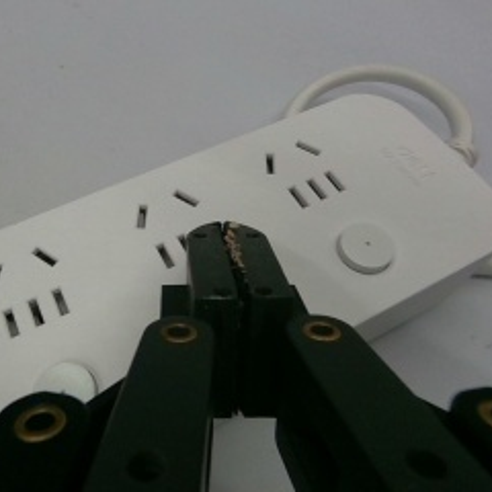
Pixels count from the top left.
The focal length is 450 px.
the round button at (365, 247) width across ... 1.4 cm
the round button at (365, 247) depth value ... 11.6 cm
